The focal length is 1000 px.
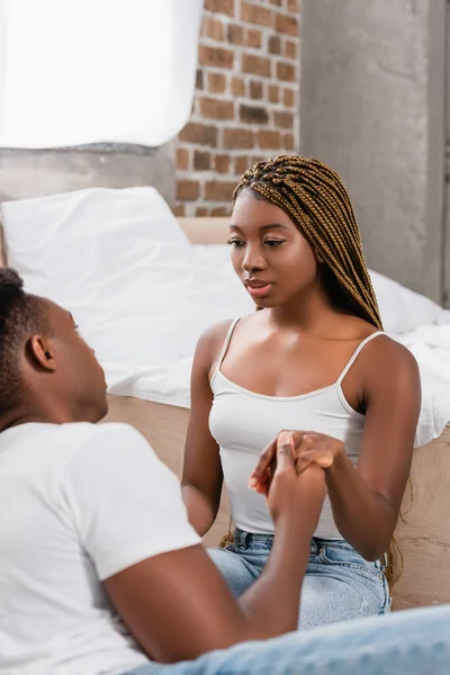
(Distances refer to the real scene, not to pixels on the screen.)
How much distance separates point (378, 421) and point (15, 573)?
1.92 feet

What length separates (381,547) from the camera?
4.15 feet

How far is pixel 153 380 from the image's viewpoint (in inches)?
79.6

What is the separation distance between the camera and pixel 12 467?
2.87 ft

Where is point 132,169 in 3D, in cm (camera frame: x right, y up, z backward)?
(-27, 50, -296)

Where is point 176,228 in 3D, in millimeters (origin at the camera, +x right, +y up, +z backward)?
(-131, 291, -2678)

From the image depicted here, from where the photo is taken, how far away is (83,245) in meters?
2.43

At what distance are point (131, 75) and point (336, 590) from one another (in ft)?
6.54

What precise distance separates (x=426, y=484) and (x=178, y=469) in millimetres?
549

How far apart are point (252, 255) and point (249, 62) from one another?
2.28 meters

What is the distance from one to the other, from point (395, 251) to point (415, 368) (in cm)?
270

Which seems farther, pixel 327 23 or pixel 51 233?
pixel 327 23

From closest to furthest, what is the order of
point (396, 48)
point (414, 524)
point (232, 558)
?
point (232, 558)
point (414, 524)
point (396, 48)

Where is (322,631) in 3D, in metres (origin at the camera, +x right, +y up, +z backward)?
(0.07, -0.22, -0.76)

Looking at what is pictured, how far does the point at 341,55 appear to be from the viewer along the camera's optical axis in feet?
13.0

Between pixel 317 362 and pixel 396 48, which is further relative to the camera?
pixel 396 48

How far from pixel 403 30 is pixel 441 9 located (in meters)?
0.16

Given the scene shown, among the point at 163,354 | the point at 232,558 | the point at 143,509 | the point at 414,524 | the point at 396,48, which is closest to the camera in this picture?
the point at 143,509

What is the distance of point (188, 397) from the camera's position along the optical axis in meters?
1.95

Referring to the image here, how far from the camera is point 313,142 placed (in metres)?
3.98

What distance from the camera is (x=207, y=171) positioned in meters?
3.35

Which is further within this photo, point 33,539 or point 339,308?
point 339,308

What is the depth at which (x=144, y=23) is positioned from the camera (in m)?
2.91
